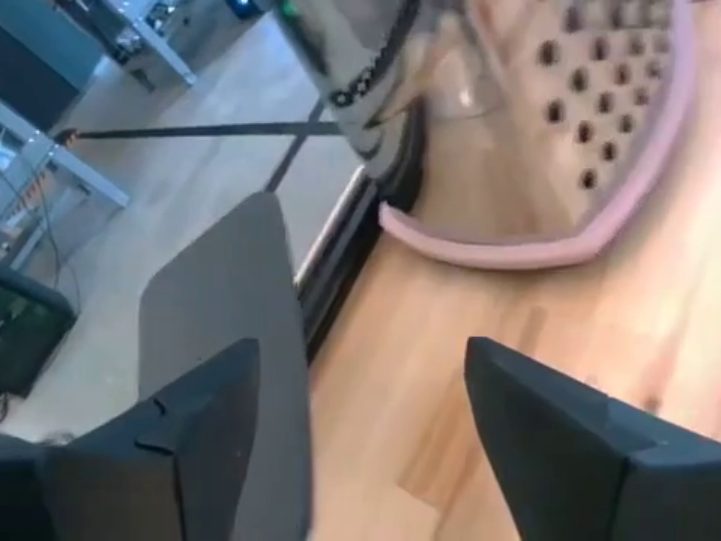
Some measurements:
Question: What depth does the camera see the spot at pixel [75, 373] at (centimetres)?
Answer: 204.9 centimetres

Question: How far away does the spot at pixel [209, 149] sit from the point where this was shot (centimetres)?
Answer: 241.8 centimetres

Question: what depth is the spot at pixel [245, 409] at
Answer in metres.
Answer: 0.087 metres

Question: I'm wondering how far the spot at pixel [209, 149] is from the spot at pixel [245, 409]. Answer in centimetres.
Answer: 253.0 centimetres

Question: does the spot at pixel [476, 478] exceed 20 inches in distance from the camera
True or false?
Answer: false

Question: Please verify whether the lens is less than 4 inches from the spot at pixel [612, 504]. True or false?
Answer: true

